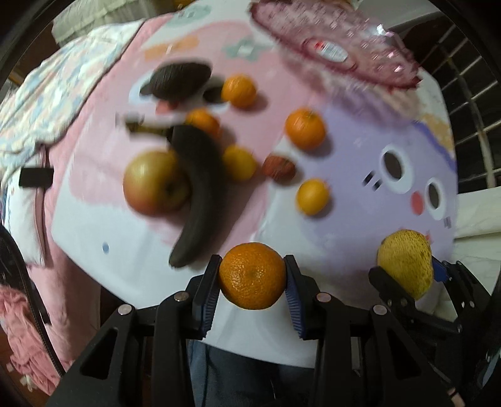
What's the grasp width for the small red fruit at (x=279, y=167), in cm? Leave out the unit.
3.0
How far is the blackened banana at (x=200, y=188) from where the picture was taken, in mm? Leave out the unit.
140
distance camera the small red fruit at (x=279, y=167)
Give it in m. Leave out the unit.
0.163
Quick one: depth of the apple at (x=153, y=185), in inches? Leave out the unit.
5.2
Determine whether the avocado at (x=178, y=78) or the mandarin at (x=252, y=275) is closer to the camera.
mandarin
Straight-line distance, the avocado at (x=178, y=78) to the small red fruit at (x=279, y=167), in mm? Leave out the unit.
144
